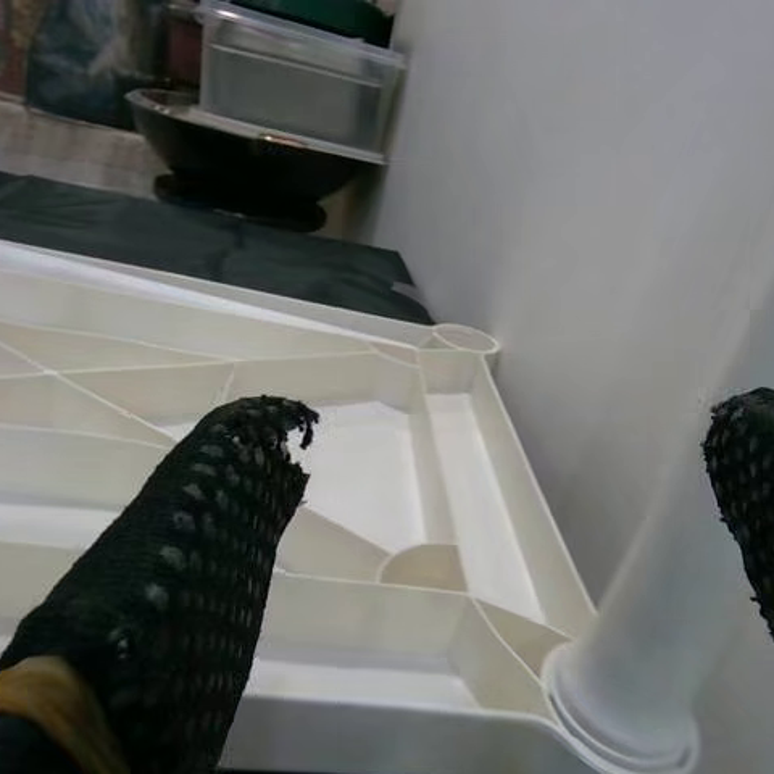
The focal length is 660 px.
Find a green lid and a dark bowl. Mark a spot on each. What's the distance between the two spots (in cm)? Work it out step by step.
Green lid: pixel (373, 24), depth ≈ 88.7 cm
Dark bowl: pixel (216, 153), depth ≈ 89.8 cm
Gap in the image plane ≈ 27.5 cm
Depth gap = 89.8 − 88.7 = 1.1 cm
Distance = √(gap in the image plane² + depth gap²) = √(27.5² + 1.1²) = 27.5 cm
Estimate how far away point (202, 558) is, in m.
0.066
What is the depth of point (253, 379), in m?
0.392
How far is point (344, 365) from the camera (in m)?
0.436
